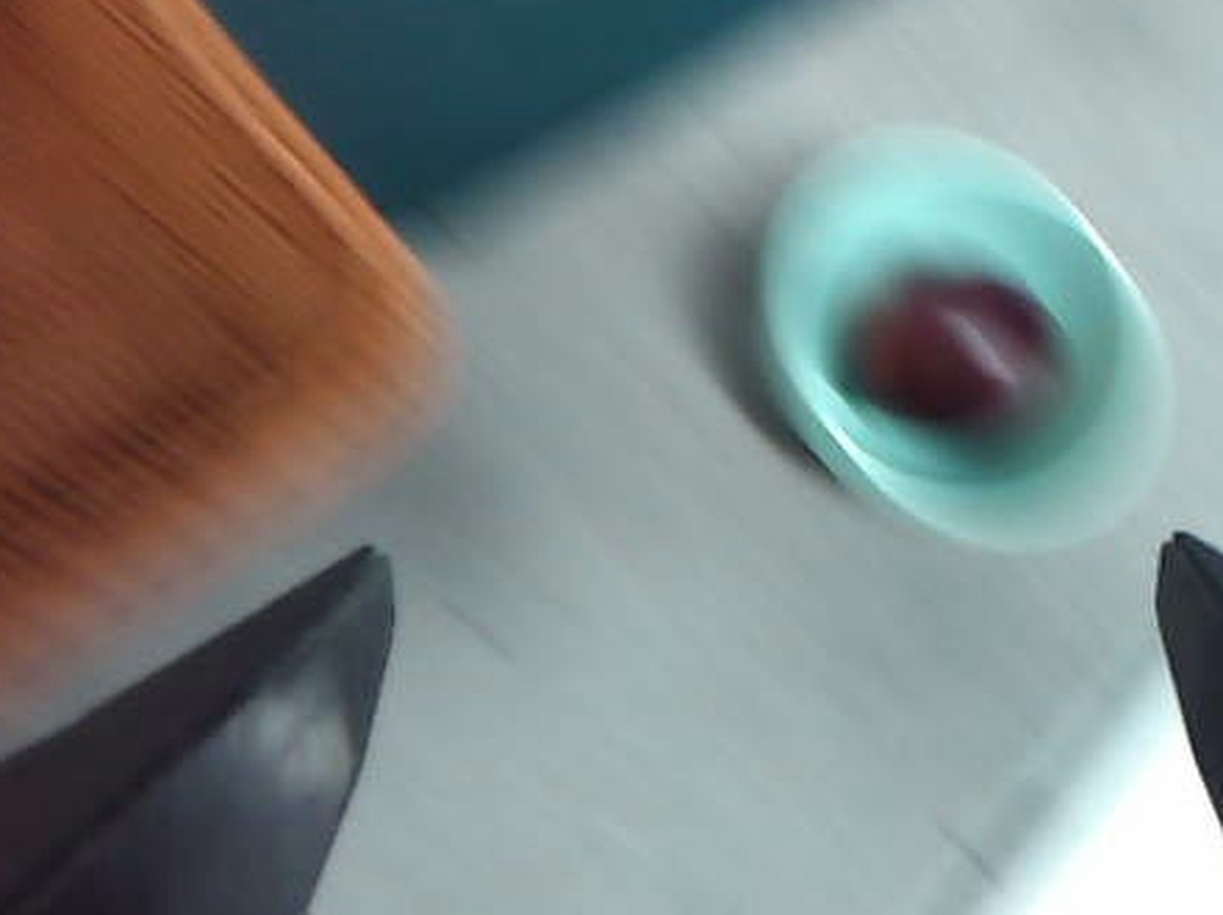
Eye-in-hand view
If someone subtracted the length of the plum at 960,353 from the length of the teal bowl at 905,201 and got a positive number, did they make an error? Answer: no
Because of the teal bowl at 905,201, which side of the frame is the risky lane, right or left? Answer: right
